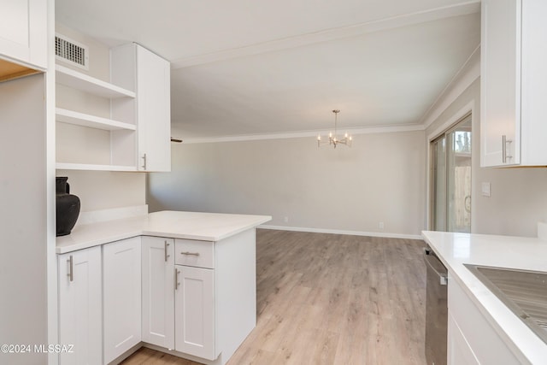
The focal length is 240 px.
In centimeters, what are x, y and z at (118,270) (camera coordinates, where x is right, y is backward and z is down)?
(-100, -154, 57)

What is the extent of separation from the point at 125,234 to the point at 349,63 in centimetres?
246

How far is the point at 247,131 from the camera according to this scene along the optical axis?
5.74m

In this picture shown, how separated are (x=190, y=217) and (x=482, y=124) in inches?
92.0

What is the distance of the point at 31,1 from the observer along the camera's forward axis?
45.9 inches

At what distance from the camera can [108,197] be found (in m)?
2.11

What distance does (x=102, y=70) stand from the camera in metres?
2.10

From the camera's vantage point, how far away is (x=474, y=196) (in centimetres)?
236

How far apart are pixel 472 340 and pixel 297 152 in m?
5.11

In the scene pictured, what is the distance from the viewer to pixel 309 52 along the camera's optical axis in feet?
7.25

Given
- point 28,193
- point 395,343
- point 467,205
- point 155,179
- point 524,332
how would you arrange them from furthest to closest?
point 155,179 > point 467,205 > point 395,343 > point 28,193 > point 524,332

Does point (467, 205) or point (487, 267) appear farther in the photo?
point (467, 205)

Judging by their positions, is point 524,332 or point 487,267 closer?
point 524,332

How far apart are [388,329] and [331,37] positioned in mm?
2490

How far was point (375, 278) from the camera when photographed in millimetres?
3115

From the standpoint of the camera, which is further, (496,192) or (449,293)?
(496,192)

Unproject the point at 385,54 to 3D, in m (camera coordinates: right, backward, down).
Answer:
(1.05, -2.23, -1.19)

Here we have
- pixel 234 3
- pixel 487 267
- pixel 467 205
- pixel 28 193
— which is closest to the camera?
pixel 487 267

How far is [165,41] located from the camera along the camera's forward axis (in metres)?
2.04

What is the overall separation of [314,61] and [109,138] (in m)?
2.04

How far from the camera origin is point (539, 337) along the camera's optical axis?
616 mm

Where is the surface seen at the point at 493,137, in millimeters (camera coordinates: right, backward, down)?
(1301, -1415, -268)

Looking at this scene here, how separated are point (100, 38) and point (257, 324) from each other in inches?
109
